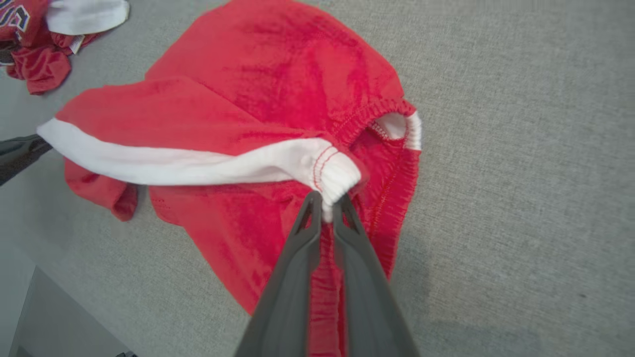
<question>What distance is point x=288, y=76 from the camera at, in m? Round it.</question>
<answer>About 0.16 m.</answer>
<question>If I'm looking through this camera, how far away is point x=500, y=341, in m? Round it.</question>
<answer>About 0.13 m.</answer>
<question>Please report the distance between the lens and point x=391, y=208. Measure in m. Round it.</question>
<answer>About 0.14 m.</answer>
